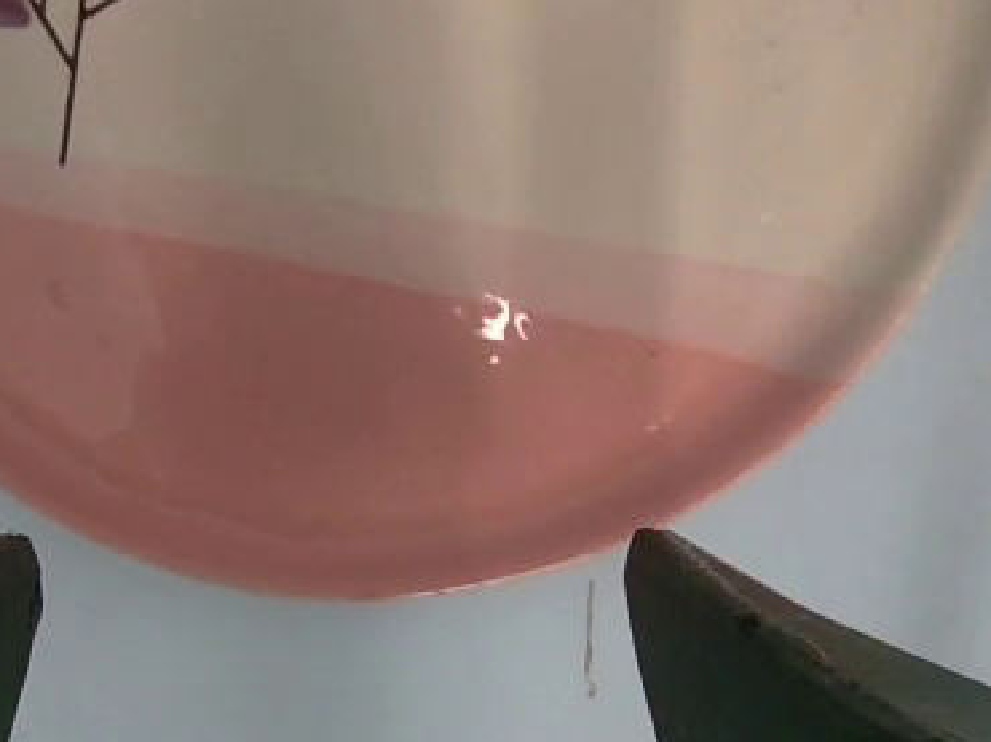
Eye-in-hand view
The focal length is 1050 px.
Along the tool axis, the plate located at [365, 191] sits beyond the tool tip by 2.5 inches.
